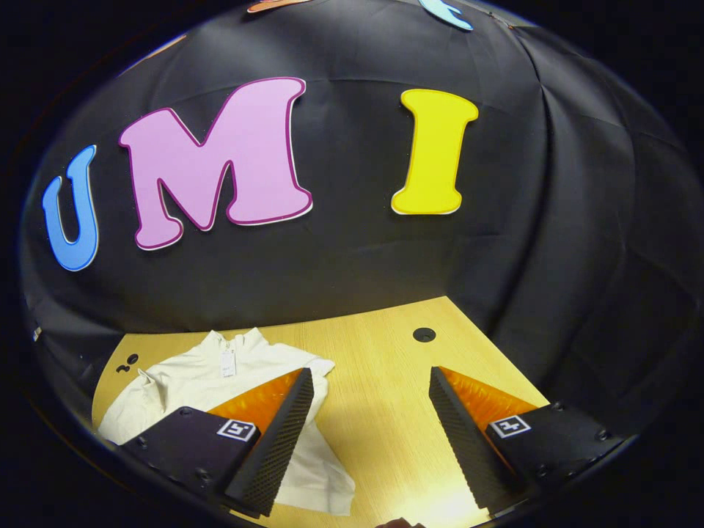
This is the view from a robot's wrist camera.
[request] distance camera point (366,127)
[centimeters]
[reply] It's roughly 34.3 centimeters from the lens.
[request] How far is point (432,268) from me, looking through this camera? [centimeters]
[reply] Approximately 57.9 centimeters.
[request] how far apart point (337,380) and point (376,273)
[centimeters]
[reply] I get 28.6 centimeters.
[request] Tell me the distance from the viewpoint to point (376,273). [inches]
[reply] It's about 21.4 inches away.
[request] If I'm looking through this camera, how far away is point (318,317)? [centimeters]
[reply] It's roughly 59.8 centimeters from the lens.
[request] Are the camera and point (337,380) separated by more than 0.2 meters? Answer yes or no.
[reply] yes
